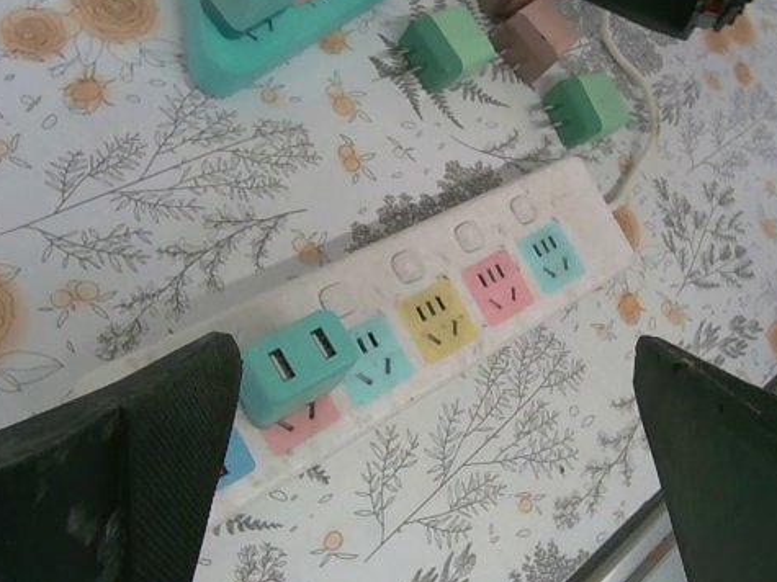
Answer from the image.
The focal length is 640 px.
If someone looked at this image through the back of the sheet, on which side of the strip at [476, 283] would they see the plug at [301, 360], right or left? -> right
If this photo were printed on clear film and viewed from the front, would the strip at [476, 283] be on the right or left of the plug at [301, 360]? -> right
